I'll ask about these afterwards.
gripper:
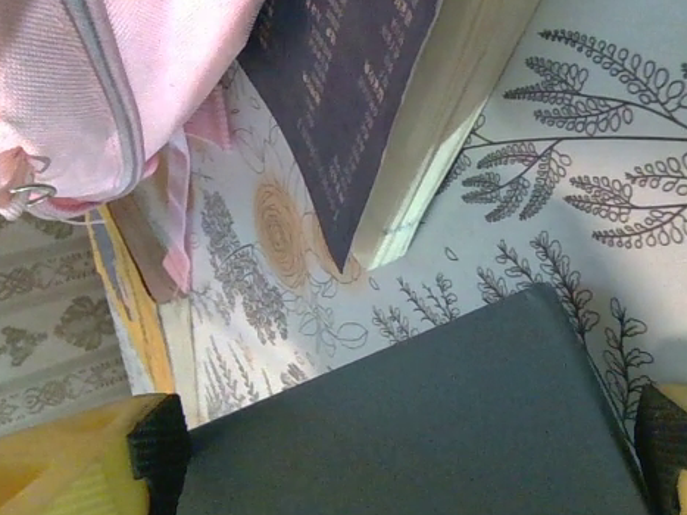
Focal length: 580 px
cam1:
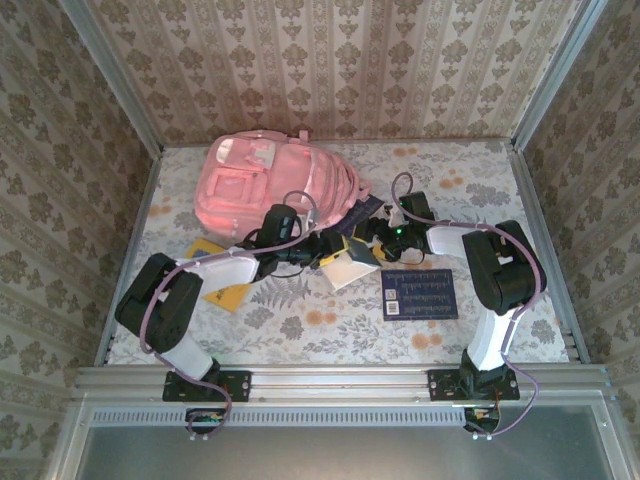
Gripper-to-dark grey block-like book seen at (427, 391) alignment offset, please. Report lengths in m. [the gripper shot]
right 0.003 and up 0.002
